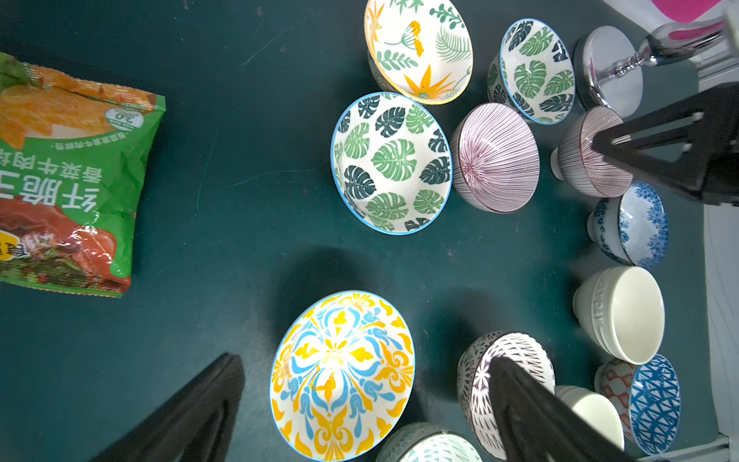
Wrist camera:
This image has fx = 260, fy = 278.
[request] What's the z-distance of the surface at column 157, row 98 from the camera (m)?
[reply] 0.20 m, roughly.
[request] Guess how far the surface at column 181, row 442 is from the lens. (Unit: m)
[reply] The camera is 0.07 m from the surface at column 181, row 442.
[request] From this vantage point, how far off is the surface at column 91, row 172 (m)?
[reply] Close to 0.17 m.
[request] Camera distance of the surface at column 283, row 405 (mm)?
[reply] About 194 mm.
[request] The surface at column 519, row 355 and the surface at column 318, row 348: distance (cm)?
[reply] approx 23 cm
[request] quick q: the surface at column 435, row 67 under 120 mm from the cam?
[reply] No
